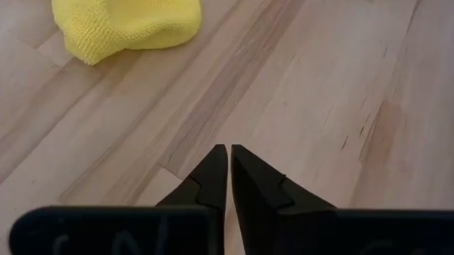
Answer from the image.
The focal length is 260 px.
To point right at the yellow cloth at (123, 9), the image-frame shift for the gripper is up.
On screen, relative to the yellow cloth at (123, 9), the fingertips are lower.
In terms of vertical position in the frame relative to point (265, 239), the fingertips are further up.
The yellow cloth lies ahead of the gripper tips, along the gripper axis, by 8.3 cm.
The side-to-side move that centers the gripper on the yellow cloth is 6.5 cm left.
